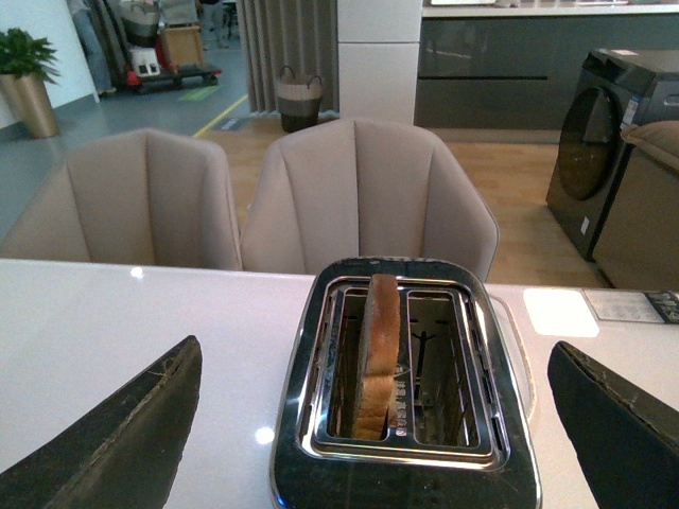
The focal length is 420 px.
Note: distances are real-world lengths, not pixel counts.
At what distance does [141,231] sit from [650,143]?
1.77 m

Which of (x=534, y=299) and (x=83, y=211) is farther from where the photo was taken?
(x=83, y=211)

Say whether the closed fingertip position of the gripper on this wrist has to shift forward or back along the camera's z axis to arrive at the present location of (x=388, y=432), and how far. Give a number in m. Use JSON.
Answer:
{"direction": "forward", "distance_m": 0.149}

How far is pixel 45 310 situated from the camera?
656 millimetres

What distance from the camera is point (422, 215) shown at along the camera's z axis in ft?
2.91

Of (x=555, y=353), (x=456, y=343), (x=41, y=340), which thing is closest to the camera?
(x=555, y=353)

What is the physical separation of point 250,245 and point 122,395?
70.8 cm

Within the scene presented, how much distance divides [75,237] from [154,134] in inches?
10.70

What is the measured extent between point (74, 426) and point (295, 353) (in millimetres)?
245

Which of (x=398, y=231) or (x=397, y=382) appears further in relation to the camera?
(x=398, y=231)

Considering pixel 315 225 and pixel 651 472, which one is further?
pixel 315 225

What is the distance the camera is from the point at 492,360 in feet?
0.99

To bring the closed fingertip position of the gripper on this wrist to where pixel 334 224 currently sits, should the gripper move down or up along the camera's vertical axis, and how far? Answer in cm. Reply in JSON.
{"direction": "up", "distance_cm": 9.5}

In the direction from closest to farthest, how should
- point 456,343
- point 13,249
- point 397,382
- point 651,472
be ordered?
point 651,472, point 397,382, point 456,343, point 13,249

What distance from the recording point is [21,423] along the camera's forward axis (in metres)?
0.49

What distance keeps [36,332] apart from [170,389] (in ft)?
2.23

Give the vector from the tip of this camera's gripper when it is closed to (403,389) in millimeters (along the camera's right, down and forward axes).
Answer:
(34, 63, 175)

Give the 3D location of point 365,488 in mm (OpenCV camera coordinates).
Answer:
(14, 121, 221)

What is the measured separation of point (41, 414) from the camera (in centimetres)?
49.5

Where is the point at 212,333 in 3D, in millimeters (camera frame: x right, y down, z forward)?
(-183, 108, 610)

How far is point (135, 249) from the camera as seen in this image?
897mm

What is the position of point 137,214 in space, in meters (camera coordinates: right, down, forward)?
(-0.422, -0.093, 0.877)

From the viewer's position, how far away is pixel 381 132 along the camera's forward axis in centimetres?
86.1

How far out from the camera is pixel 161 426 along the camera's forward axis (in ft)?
0.26

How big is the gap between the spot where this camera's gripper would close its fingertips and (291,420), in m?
0.18

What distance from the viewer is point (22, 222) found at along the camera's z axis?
2.680 ft

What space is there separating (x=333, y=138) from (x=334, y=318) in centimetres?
59.0
